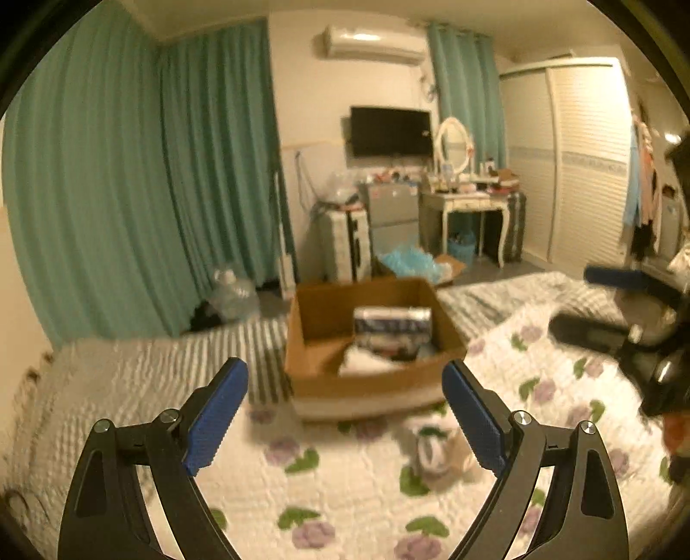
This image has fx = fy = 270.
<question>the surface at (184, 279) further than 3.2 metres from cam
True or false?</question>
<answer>false</answer>
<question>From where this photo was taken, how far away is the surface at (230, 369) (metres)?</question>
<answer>0.095 metres</answer>
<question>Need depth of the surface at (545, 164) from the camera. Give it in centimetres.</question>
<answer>167.3 centimetres</answer>
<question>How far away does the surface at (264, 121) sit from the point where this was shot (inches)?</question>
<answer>66.6 inches</answer>
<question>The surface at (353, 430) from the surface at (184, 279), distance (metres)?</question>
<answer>1.894 metres</answer>
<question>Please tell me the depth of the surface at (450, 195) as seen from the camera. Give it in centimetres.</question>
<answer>180.4 centimetres</answer>
